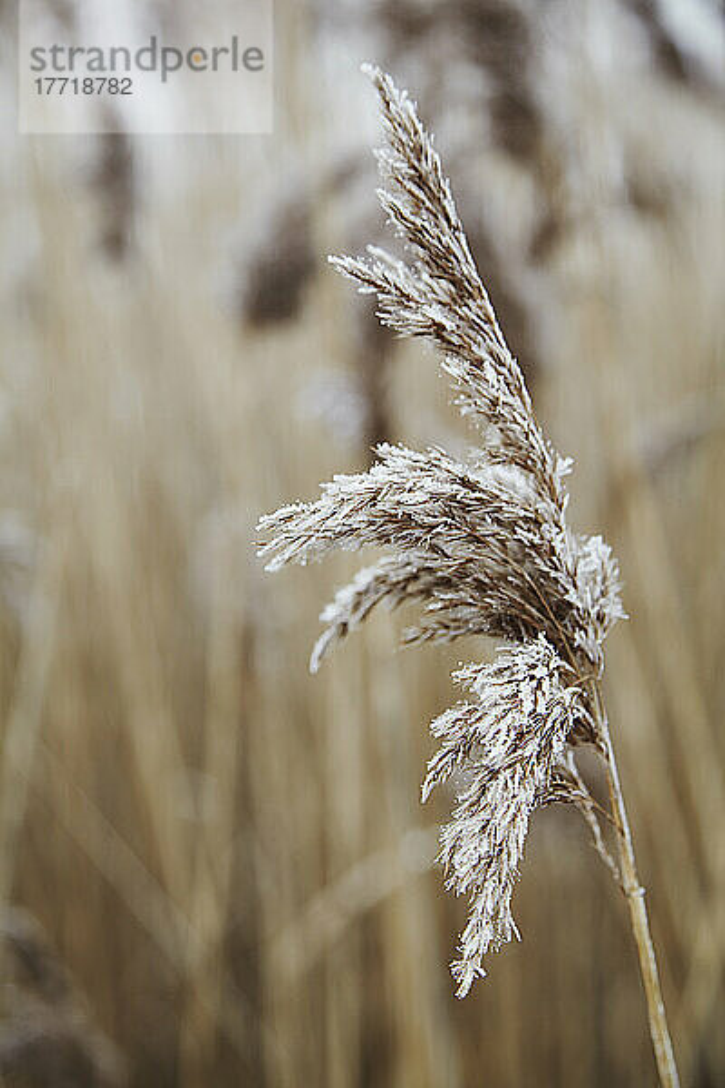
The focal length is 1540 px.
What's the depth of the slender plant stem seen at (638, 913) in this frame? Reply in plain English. The estimated depth of the slender plant stem seen at (638, 913) from the camera is 43.5 centimeters.
